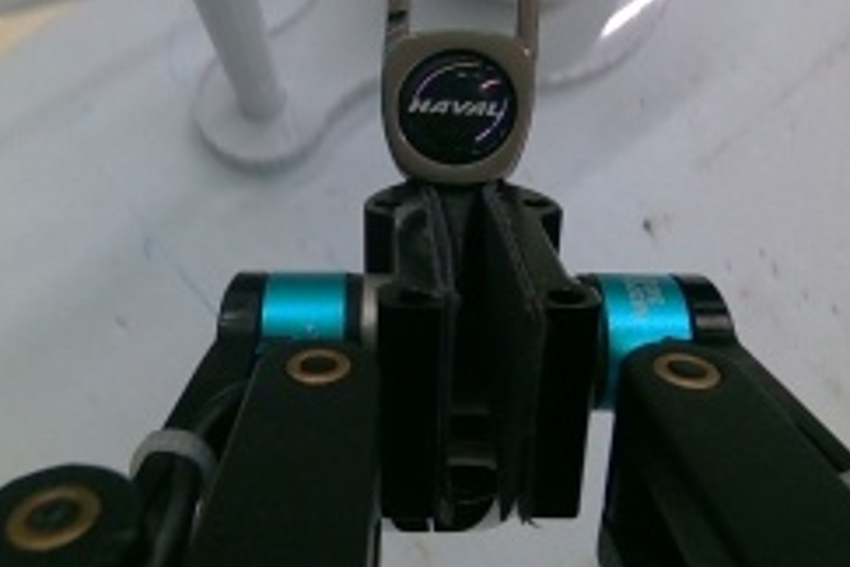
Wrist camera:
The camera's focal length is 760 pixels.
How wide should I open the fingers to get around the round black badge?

Around 0.7 inches.

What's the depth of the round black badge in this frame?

Around 4.8 inches.

